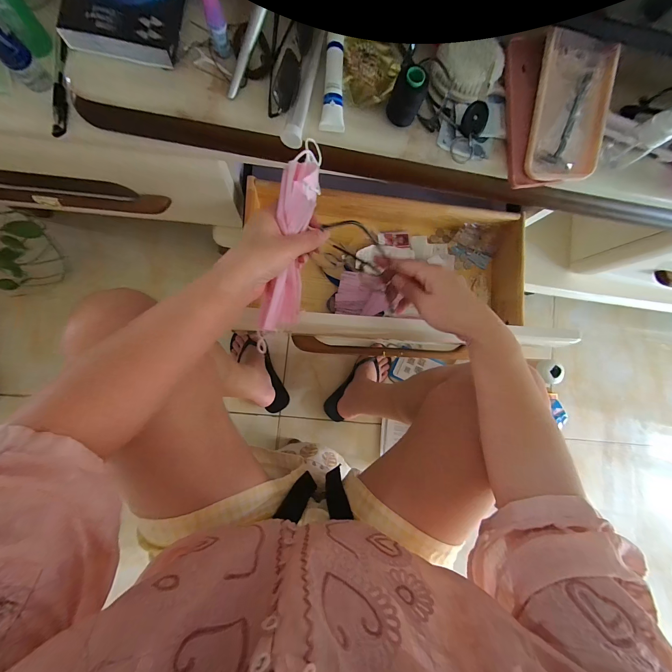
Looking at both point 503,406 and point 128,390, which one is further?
point 503,406

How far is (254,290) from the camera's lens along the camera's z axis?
300mm

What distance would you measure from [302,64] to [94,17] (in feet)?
0.684

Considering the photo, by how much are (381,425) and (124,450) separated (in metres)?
0.613

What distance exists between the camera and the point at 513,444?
292 mm

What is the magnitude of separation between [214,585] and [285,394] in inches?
21.79

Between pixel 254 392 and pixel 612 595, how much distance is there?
0.572 m

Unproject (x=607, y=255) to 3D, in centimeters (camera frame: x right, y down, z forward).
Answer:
(59.0, -17.6, 62.8)

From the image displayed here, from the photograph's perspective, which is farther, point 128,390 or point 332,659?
point 128,390

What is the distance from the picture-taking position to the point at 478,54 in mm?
324

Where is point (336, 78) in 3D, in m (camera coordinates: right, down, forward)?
(0.001, -0.292, 0.327)

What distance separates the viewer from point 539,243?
76.0 cm

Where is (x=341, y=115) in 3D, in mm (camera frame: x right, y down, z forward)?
(6, -252, 331)

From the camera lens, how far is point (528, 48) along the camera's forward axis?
1.086ft

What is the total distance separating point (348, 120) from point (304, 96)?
0.054 metres

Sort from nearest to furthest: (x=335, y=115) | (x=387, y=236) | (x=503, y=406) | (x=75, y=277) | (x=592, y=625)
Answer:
(x=592, y=625) < (x=503, y=406) < (x=335, y=115) < (x=387, y=236) < (x=75, y=277)

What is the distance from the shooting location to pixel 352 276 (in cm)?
55.9

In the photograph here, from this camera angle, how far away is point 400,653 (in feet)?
0.634

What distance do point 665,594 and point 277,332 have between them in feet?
4.765

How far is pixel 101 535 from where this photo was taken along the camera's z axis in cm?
21.1

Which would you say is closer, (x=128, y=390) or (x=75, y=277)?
(x=128, y=390)

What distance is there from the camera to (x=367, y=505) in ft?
1.333

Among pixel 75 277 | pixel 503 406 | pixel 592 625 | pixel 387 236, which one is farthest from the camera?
pixel 75 277
